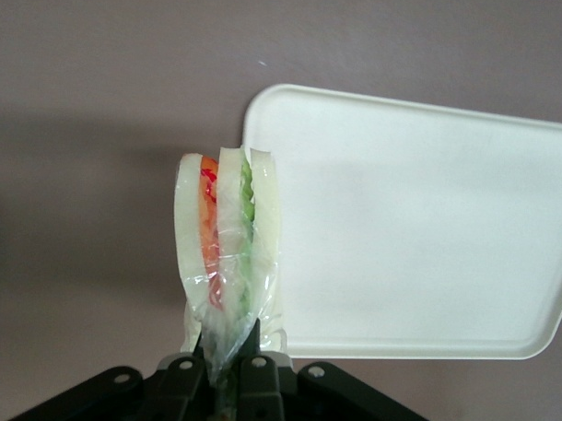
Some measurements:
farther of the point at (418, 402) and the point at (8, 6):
the point at (418, 402)
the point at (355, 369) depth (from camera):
40.1 cm
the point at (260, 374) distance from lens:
10.9 cm
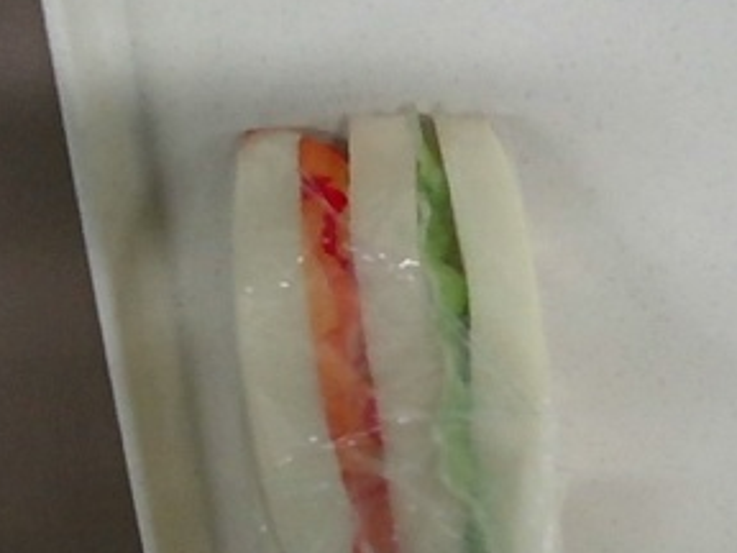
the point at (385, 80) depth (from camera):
19.1 cm
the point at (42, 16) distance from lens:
19.5 cm
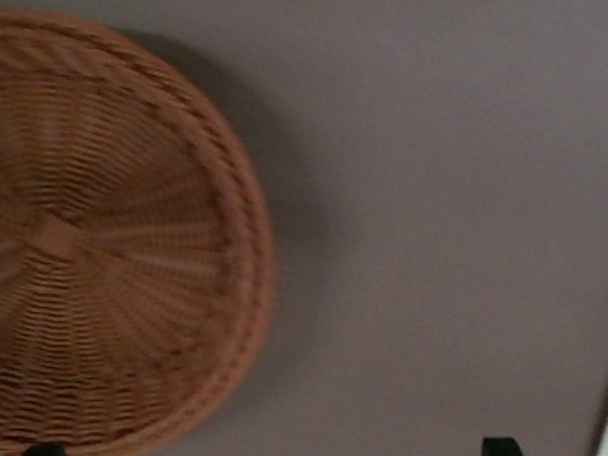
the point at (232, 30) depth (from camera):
45.1 cm
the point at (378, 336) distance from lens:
50.3 cm
